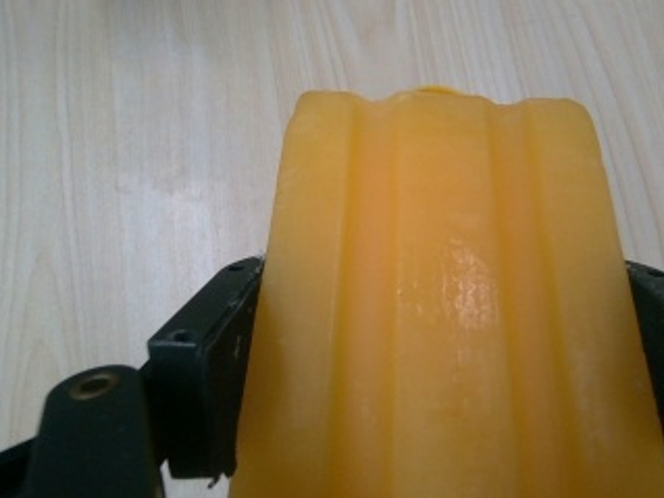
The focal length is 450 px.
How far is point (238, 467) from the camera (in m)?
0.071
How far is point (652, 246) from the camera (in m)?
0.231
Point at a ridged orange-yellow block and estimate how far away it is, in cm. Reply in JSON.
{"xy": [446, 378], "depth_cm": 7.2}
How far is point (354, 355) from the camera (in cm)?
7.5
